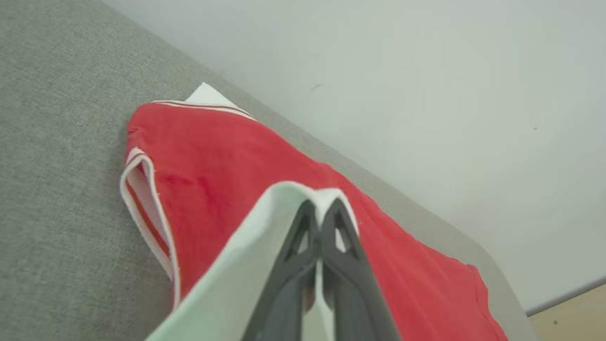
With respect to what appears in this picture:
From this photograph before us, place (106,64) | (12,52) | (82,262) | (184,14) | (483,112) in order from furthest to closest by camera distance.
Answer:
(483,112) → (184,14) → (106,64) → (12,52) → (82,262)

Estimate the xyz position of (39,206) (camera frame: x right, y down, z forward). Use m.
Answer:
(-0.115, 0.016, 0.149)

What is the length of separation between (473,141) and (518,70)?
0.140 metres

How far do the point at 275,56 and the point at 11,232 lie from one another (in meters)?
0.431

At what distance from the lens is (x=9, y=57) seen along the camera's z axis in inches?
7.51

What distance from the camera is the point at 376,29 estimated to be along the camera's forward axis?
19.69 inches

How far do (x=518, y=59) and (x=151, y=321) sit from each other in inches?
24.33

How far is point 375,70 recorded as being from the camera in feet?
1.767

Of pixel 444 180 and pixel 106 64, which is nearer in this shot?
pixel 106 64

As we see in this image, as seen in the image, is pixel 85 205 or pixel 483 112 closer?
pixel 85 205

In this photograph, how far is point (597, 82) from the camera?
22.33 inches

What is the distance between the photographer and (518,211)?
77.3cm

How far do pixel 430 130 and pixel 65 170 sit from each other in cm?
57.0

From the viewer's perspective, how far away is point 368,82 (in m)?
0.549

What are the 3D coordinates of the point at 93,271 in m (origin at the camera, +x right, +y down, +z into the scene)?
(-0.091, 0.044, 0.147)

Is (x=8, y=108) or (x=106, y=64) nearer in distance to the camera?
(x=8, y=108)

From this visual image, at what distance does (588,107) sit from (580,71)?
89 mm

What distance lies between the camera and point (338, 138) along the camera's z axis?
0.609 m

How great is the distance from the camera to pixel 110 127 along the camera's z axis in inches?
8.15

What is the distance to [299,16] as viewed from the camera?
483mm

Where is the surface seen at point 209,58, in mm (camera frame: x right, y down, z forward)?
(-133, -160, 508)

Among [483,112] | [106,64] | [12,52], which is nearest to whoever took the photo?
[12,52]

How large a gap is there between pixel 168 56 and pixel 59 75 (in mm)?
131
